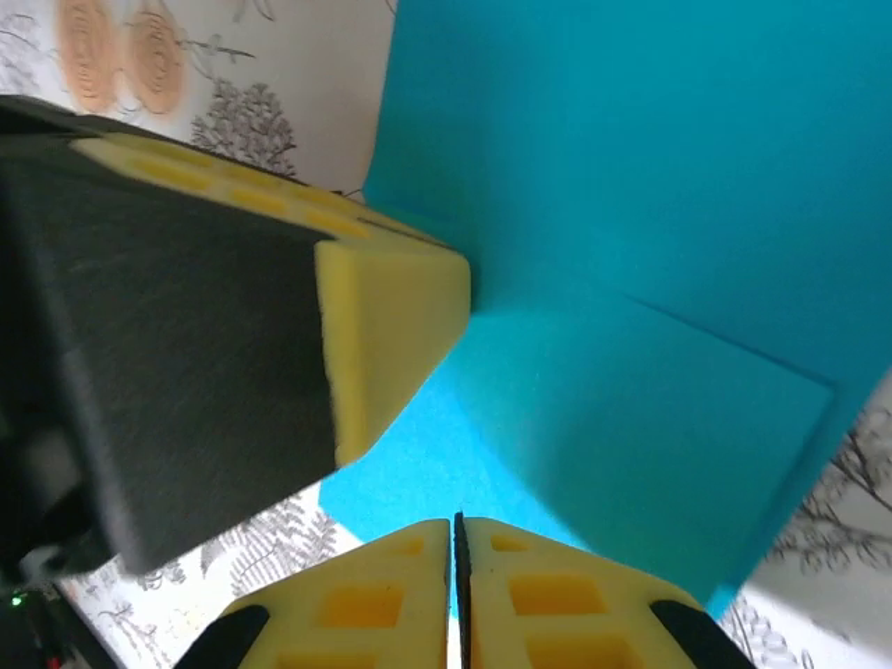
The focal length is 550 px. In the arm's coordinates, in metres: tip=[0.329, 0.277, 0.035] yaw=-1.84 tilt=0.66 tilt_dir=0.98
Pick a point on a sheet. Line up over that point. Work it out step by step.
Sheet: pixel (641, 279)
Going straight down, the gripper lands at: (522, 485)
Offset right in the picture ≈ 0.021 m
Offset up in the picture ≈ 0.043 m
Picture right, in the arm's axes = (cos(yaw), sin(yaw)) = (cos(-1.84), sin(-1.84)) = (-0.266, -0.964)
Picture up, in the arm's axes = (-sin(yaw), cos(yaw)) = (0.964, -0.266)
Move = offset right × picture right + offset up × picture up = 0.021 × (-0.266, -0.964) + 0.043 × (0.964, -0.266) = (0.036, -0.032) m
Target = tip + move = (0.329, 0.277) + (0.036, -0.032) = (0.365, 0.245) m
Length of the move = √(0.036² + (-0.032)²) = 0.048 m
Lined up before the move (within 0.02 m)? 0.048 ≥ 0.02, so no
